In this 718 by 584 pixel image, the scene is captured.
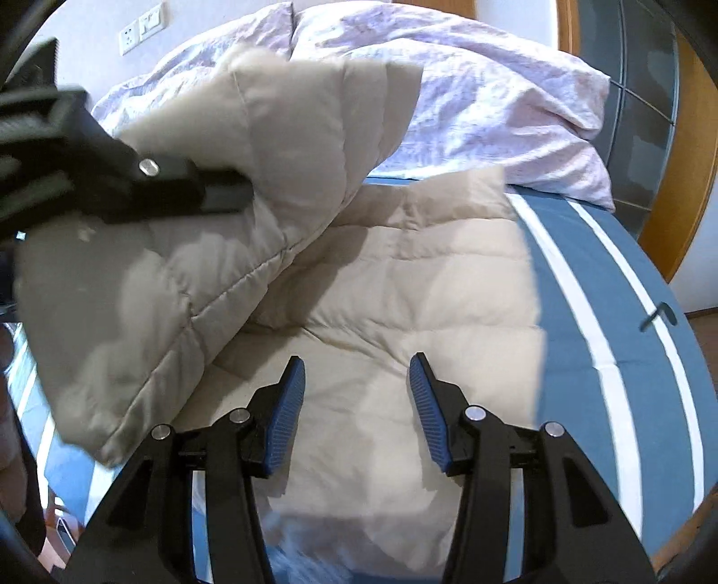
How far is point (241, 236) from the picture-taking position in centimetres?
9.5

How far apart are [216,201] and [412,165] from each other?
0.362 meters

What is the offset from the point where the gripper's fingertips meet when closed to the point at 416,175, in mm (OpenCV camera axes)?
(86, -210, 253)

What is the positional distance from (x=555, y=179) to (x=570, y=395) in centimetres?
35.4

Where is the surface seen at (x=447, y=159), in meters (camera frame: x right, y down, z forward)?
(0.131, -0.194, 0.361)

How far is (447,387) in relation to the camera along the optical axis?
3.46 inches

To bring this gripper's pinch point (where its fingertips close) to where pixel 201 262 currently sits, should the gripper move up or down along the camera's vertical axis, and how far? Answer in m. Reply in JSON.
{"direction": "up", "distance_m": 0.046}

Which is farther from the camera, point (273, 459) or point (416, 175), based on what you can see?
point (416, 175)

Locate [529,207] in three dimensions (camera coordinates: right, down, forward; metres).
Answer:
(0.242, -0.119, 0.325)

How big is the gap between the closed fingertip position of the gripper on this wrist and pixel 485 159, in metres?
0.362

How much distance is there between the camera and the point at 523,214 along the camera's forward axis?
0.311 m

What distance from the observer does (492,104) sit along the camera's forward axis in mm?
285

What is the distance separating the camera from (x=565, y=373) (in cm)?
15.6

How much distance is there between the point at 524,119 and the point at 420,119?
0.160 meters

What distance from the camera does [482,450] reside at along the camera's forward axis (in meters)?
0.058

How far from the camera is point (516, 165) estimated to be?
0.328 m

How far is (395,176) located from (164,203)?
0.376 meters

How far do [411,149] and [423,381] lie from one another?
1.195 feet

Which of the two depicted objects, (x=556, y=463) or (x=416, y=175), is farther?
(x=416, y=175)

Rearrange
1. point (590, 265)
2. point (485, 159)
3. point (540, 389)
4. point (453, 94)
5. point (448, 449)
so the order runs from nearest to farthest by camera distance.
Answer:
point (448, 449), point (540, 389), point (590, 265), point (453, 94), point (485, 159)

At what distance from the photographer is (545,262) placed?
0.795ft

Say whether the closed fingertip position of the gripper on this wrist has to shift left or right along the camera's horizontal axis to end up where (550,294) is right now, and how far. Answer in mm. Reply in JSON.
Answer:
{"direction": "right", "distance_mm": 177}

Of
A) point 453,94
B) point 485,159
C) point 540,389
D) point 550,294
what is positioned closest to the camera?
point 540,389

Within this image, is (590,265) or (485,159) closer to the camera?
(590,265)

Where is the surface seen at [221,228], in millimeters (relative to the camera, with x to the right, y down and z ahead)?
(-48, -22, 88)

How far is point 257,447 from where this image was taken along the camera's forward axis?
63mm

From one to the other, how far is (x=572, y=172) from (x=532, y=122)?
0.350 ft
